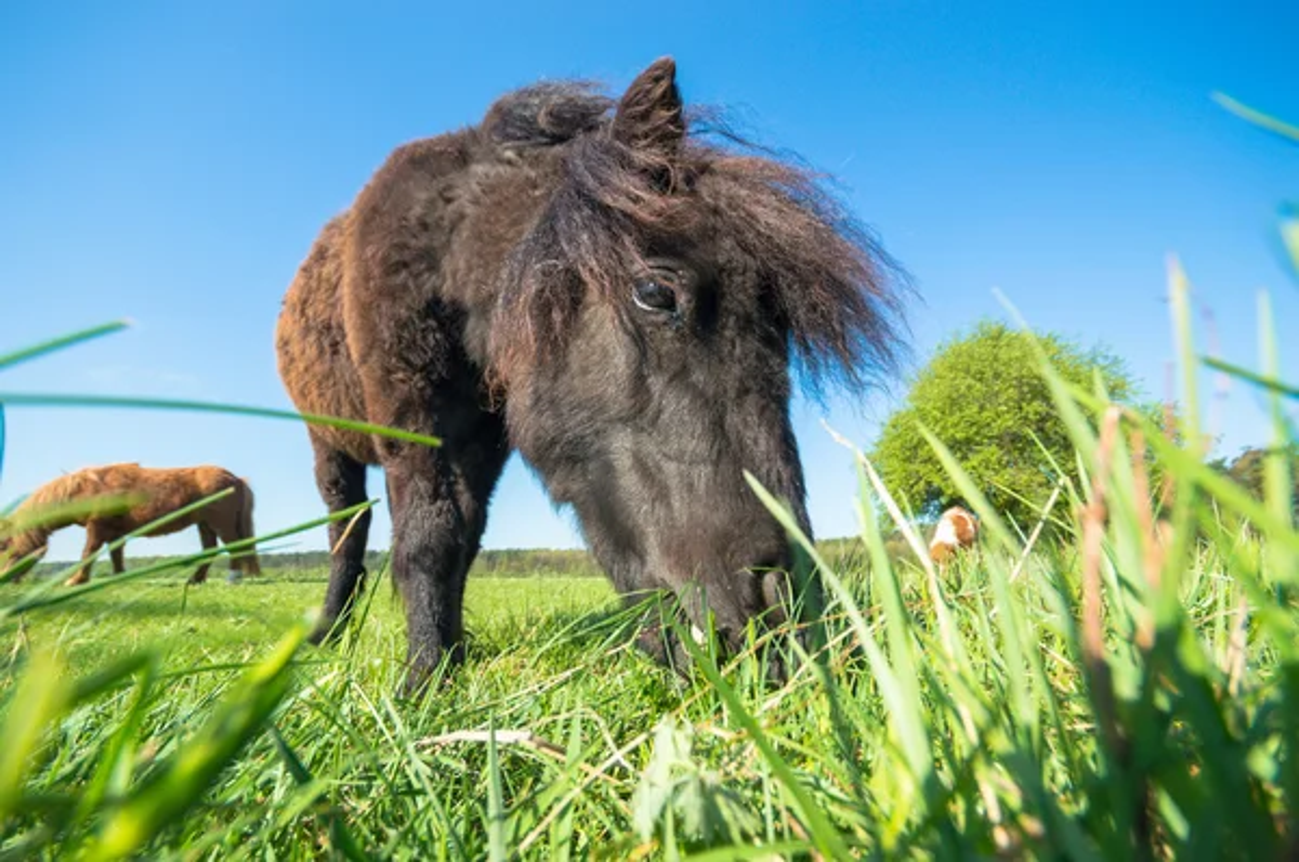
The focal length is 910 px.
Estimate how far from the lens the brown horse at (581, 349) is.
I'd say 1.10 meters.
Depth of the spot at pixel (635, 133) from the viewer?
1.19 meters from the camera.
The spot at pixel (613, 144) is how far from the camera?
About 1.17 meters.
Depth estimate for the spot at pixel (594, 310), please.
It's 1.11 meters away.
